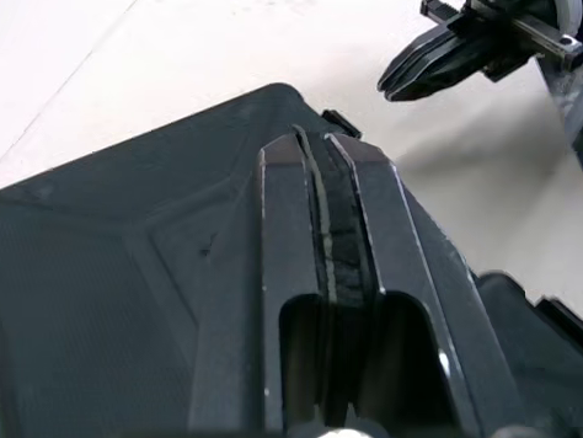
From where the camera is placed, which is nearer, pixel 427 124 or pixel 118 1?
pixel 427 124

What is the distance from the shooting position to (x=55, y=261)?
21.3 centimetres

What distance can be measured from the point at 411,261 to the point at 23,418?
6.75 inches

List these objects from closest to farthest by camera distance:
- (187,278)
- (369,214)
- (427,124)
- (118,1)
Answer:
(369,214) < (187,278) < (427,124) < (118,1)

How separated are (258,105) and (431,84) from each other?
10.4cm

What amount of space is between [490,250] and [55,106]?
0.363 metres

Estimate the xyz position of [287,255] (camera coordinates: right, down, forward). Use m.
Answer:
(-0.001, 0.004, 0.060)

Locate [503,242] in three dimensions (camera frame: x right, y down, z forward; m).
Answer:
(0.134, 0.015, 0.306)

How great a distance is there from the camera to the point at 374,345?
6.2cm

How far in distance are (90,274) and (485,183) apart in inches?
10.29

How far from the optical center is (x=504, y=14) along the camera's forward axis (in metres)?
0.261

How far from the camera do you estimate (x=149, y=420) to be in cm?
17.8

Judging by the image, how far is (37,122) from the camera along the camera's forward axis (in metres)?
0.393

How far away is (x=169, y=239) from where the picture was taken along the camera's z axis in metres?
0.222

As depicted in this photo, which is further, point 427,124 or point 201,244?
point 427,124

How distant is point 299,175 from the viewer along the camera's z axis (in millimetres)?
70

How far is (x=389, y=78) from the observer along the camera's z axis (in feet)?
0.956

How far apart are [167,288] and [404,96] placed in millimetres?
181

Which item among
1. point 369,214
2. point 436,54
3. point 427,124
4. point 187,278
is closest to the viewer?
point 369,214

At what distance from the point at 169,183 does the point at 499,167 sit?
0.238 m

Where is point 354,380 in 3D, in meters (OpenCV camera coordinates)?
(0.008, 0.021, 0.066)

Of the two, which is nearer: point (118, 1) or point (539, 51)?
point (539, 51)

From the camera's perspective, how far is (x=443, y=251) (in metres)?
0.065
